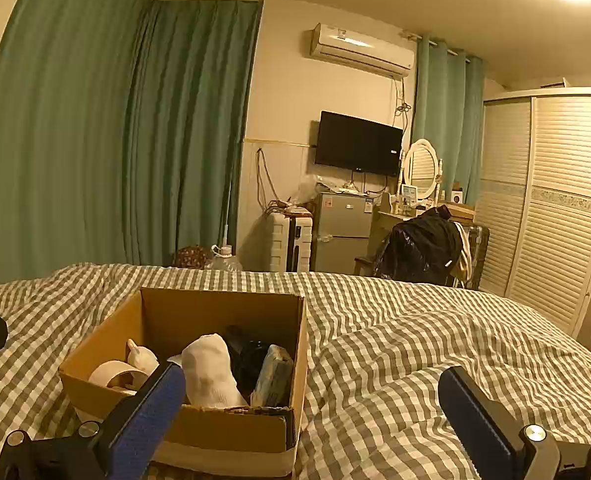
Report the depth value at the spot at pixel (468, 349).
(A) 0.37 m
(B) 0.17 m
A
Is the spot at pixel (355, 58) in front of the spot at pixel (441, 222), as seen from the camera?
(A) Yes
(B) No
B
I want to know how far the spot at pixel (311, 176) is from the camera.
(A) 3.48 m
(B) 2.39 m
B
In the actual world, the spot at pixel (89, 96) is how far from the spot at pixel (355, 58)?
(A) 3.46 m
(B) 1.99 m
B
